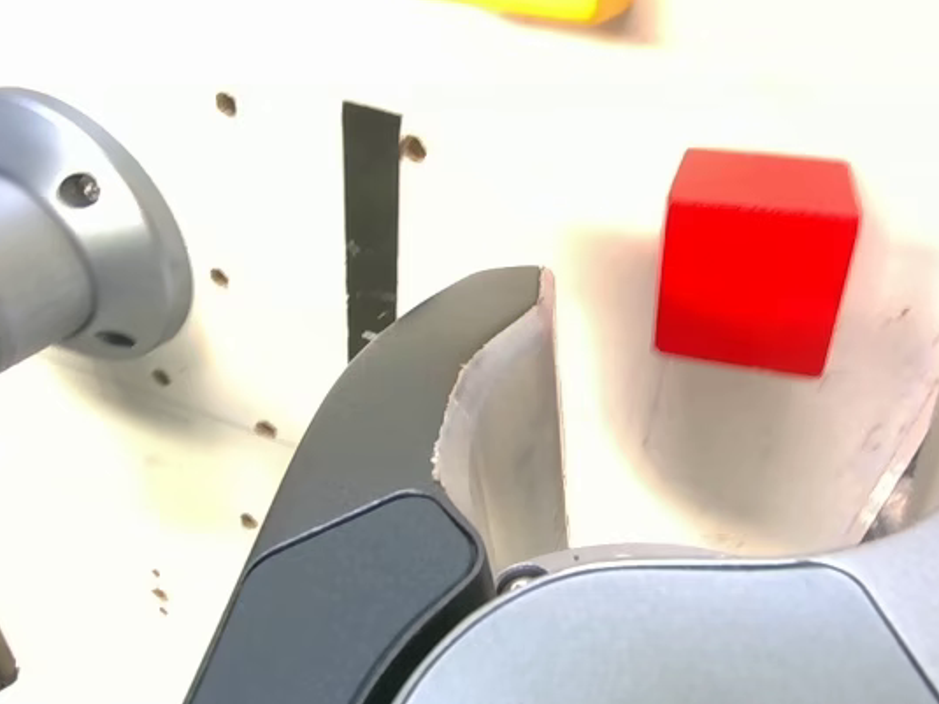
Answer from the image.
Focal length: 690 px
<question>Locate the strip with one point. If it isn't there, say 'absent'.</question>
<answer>369,223</answer>
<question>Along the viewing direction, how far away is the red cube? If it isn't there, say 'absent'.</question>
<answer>148mm</answer>
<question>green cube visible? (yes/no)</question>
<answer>No</answer>
